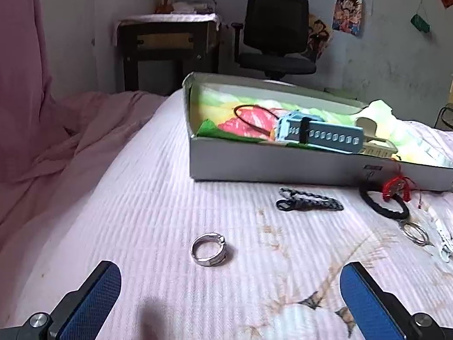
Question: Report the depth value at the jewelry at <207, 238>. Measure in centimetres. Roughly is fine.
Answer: It's about 16 cm away.

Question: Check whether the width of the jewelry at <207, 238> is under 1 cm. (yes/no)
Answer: No

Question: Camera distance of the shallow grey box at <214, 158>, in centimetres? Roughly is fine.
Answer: I'd say 19 cm.

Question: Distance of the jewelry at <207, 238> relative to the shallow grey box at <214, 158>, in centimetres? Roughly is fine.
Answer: approx 6 cm

